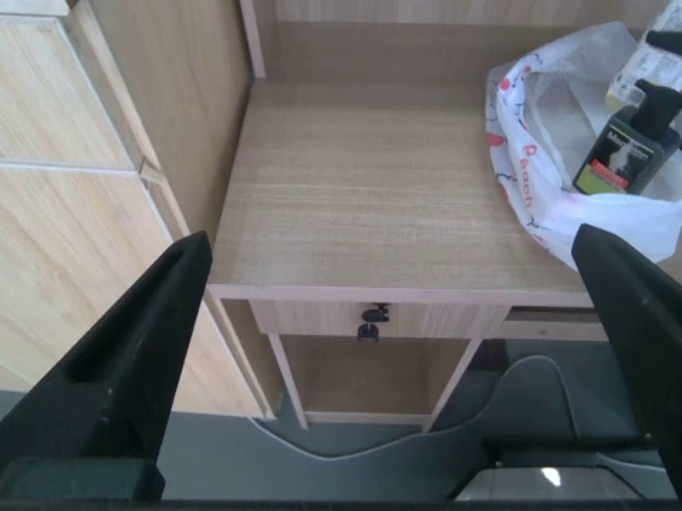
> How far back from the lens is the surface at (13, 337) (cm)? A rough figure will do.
74
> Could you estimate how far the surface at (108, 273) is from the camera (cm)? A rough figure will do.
55
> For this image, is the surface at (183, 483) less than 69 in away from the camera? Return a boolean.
True
